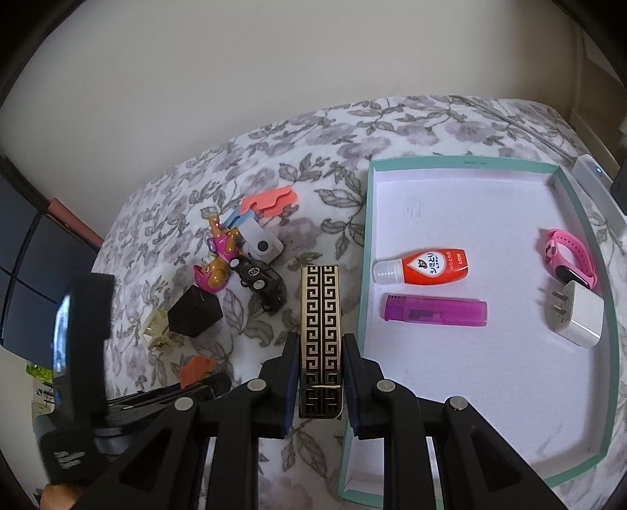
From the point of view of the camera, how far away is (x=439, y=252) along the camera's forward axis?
0.165 meters

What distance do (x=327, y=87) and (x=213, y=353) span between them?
455 millimetres

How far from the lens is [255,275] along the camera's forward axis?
0.689ft

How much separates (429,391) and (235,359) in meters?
0.174

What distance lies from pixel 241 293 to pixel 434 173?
0.782ft

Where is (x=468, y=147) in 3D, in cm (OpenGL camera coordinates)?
(18.6, 15.8, -22.3)

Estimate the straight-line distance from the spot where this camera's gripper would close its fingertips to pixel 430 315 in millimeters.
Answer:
86

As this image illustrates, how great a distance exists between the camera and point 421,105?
0.287 metres

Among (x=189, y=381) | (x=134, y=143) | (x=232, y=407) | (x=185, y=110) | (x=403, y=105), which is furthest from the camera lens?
(x=134, y=143)

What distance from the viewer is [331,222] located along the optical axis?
24.4 centimetres

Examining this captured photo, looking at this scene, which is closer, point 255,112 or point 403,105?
point 403,105

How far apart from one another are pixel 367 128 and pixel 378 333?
0.287 metres

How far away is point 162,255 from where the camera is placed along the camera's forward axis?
13.74 inches

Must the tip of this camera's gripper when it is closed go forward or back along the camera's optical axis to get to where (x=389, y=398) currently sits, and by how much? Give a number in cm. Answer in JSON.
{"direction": "back", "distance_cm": 5.8}

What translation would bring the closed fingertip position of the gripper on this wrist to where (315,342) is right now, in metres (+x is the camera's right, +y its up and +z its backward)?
(-0.002, 0.005, 0.018)

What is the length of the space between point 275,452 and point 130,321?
0.328m

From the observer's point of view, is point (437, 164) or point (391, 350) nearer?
point (391, 350)

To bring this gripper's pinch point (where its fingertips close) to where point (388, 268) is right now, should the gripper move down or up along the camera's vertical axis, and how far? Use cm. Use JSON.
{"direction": "up", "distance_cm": 4.2}

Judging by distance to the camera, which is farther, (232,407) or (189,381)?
(189,381)

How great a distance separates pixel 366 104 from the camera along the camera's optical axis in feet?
1.090

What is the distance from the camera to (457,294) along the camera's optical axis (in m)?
0.166

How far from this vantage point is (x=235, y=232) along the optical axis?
0.796ft

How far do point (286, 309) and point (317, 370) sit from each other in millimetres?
116

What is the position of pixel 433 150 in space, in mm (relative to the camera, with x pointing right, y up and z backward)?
(140, 152, -239)

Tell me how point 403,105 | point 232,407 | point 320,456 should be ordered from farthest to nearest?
point 403,105 → point 320,456 → point 232,407

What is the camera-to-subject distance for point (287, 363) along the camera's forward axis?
0.306 ft

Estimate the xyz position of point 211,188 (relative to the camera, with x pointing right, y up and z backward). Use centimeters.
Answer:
(-18.9, 15.6, -37.9)
